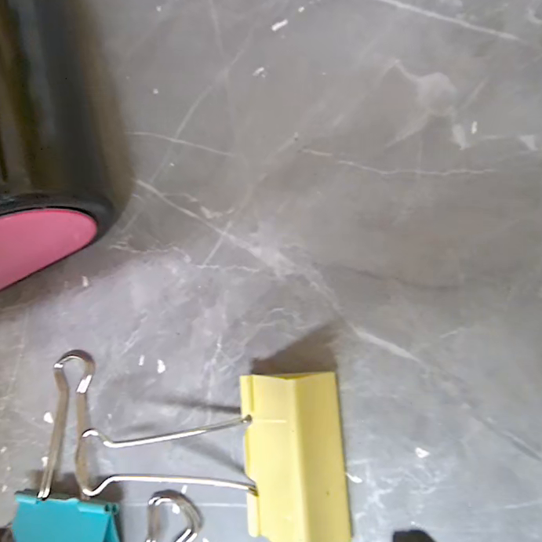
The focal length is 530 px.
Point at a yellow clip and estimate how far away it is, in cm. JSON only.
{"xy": [296, 463], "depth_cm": 16.7}
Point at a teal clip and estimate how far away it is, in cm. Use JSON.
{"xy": [65, 532], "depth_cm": 21.1}
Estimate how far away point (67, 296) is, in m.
0.240
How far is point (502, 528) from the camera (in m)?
0.153
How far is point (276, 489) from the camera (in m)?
0.174
